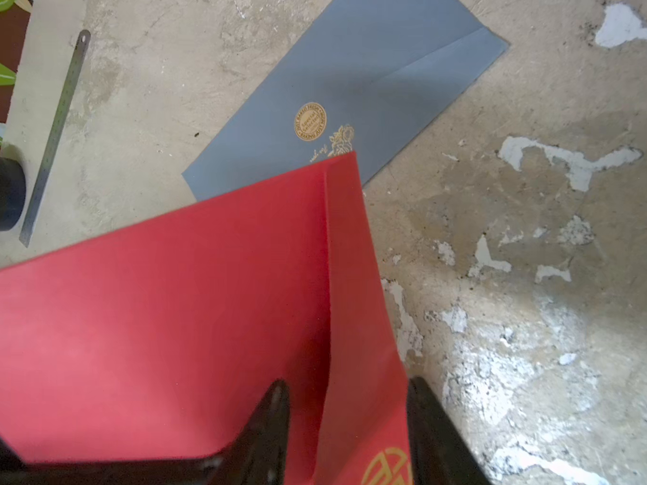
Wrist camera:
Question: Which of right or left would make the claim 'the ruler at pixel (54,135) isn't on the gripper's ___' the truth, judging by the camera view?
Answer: right

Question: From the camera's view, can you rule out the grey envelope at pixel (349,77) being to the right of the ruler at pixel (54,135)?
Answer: no

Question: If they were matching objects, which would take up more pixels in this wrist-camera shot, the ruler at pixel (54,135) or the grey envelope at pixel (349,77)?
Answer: the grey envelope

